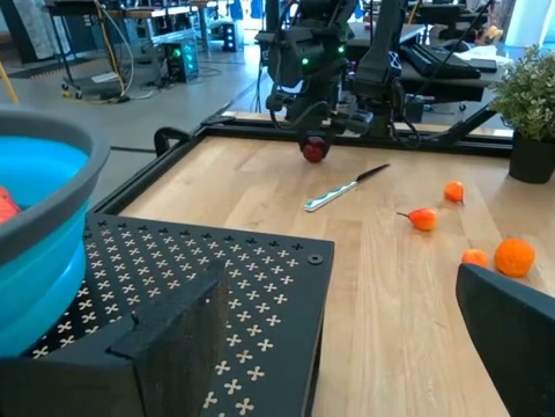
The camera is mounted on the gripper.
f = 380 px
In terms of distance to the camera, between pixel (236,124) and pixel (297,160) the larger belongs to pixel (236,124).
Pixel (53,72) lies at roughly 544 cm from the camera.
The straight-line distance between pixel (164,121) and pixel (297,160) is 323 cm.
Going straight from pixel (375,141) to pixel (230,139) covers 30 cm.
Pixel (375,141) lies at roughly 75 cm from the camera.
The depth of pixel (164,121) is 365 cm.
